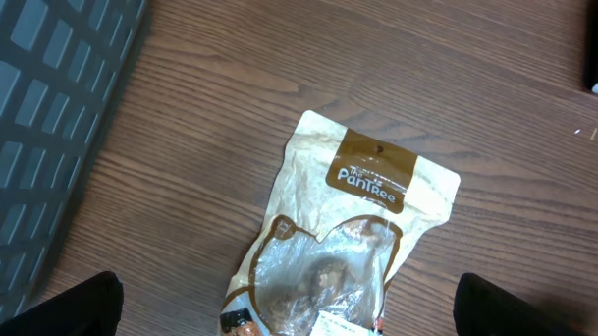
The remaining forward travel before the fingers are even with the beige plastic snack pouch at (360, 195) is 16.4 centimeters.
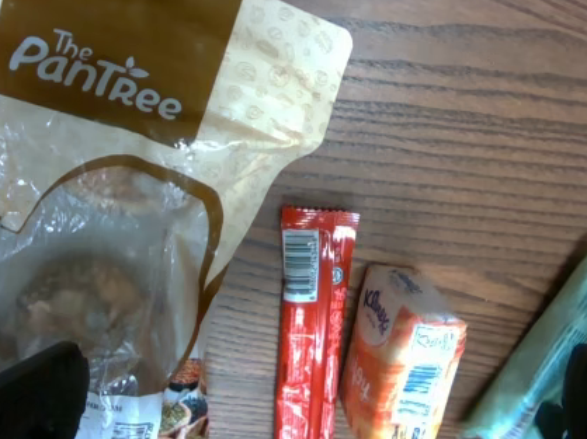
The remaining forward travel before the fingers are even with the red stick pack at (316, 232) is 10.0 centimeters.
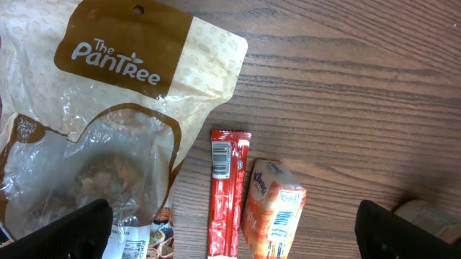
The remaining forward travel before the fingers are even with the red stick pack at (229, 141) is 10.1 centimeters.
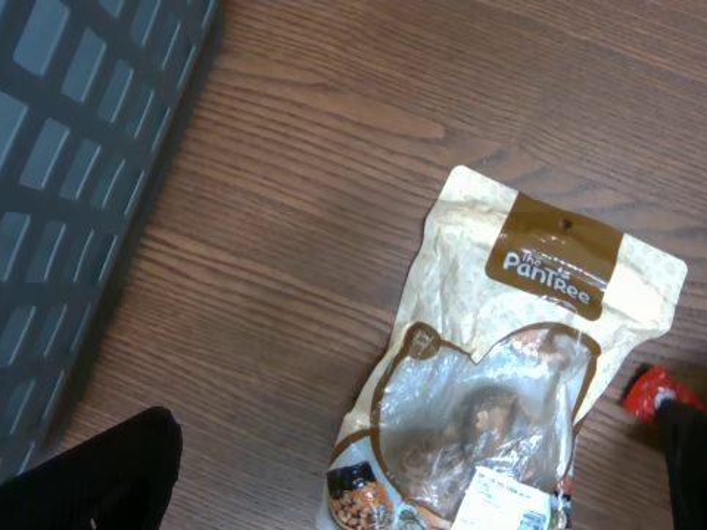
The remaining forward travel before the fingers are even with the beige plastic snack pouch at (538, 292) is 16.4 centimeters.
